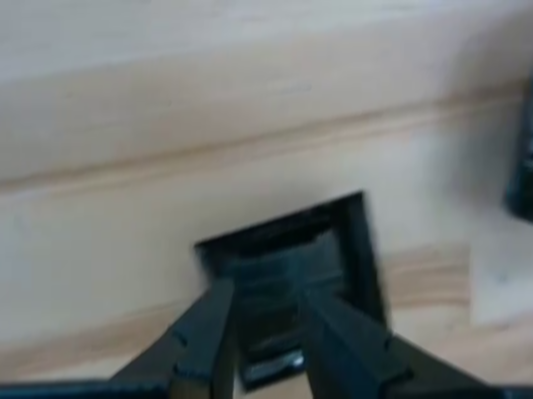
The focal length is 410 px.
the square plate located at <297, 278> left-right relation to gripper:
right
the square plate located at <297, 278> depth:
6.1 inches
